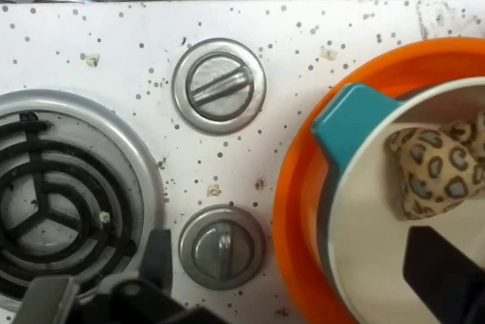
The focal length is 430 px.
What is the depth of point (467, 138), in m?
0.207
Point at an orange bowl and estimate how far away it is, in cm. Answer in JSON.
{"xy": [430, 62], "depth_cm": 19.3}
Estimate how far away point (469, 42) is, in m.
0.190
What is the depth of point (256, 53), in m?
0.246
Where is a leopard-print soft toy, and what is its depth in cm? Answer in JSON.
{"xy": [443, 173], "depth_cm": 20.0}
